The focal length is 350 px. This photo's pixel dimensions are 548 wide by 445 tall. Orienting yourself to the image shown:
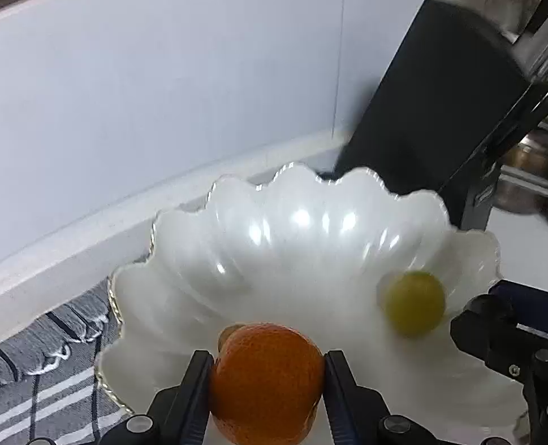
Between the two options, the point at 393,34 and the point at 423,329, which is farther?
the point at 393,34

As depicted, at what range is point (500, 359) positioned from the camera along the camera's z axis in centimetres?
10.1

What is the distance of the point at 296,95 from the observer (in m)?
0.334

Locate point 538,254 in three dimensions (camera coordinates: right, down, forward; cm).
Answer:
(30.8, 2.6, 31.9)

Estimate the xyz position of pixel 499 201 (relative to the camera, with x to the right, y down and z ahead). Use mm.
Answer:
(285, -36, 374)

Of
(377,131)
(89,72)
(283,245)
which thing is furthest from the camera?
(377,131)

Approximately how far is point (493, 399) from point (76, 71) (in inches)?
13.82

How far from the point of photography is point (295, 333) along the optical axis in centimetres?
10.6

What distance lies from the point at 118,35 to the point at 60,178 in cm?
11.6

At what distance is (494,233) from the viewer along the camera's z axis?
34.5 cm

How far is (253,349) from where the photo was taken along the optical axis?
97mm

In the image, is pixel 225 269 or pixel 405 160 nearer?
pixel 225 269

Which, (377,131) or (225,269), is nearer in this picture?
(225,269)

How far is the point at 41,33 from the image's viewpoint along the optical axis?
166 millimetres

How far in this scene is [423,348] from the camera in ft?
0.742

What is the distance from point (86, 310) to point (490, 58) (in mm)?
364

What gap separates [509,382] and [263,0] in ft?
1.106

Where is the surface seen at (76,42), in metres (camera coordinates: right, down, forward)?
(-0.131, -0.128, 0.187)

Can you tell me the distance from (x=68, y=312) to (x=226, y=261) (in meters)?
0.144

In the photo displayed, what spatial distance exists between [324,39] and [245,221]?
20.0 cm

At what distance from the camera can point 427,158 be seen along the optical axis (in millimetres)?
273

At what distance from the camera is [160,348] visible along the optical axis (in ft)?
0.665

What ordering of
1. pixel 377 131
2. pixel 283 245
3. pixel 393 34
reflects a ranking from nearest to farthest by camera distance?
pixel 283 245 → pixel 377 131 → pixel 393 34
